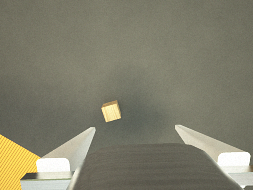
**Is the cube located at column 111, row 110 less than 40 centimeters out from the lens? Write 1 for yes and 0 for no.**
1

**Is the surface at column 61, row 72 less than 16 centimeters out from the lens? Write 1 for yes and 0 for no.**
0

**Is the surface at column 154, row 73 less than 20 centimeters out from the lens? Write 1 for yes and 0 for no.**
0

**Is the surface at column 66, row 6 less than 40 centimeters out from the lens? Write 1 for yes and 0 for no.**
1

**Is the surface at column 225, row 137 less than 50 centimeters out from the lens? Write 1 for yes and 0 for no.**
1

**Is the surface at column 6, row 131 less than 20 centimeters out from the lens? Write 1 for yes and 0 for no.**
0

